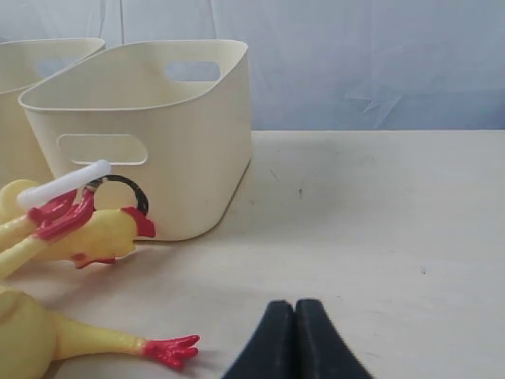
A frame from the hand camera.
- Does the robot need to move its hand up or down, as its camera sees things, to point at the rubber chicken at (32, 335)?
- Down.
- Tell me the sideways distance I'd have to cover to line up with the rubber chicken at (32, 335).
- Left: 168 mm.
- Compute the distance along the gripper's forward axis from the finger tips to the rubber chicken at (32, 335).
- 161 mm.
